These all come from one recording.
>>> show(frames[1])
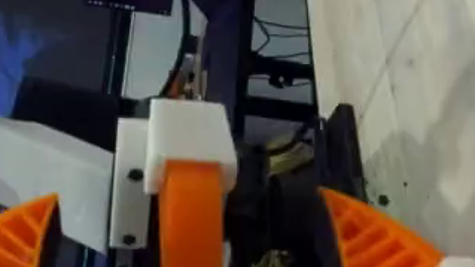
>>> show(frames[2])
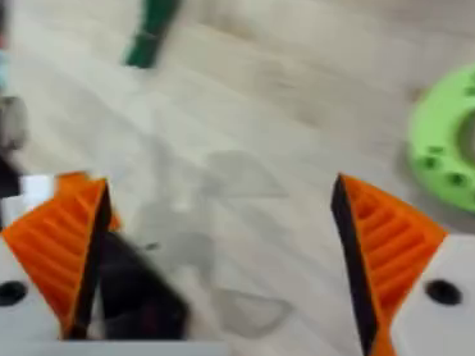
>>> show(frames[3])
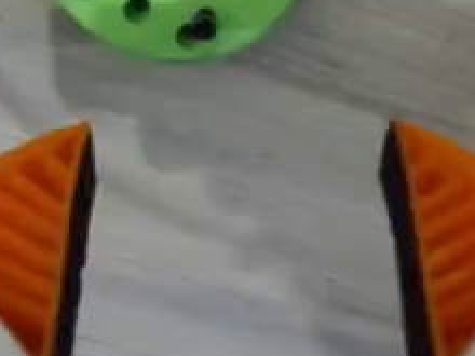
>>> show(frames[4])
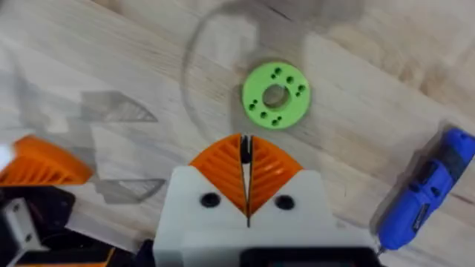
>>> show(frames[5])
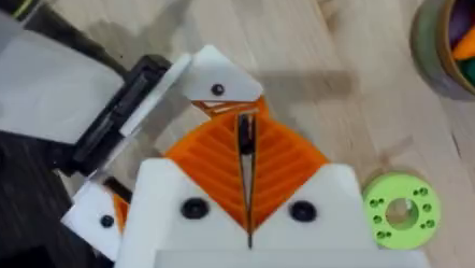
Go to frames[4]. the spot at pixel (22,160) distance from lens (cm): 21.5
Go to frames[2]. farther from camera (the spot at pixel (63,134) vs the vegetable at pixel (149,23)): spot at pixel (63,134)
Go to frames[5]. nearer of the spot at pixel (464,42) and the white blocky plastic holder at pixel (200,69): white blocky plastic holder at pixel (200,69)
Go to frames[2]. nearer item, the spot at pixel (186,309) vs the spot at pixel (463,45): spot at pixel (463,45)
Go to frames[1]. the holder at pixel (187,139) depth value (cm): 21.4
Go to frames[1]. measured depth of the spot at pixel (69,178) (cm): 29.4
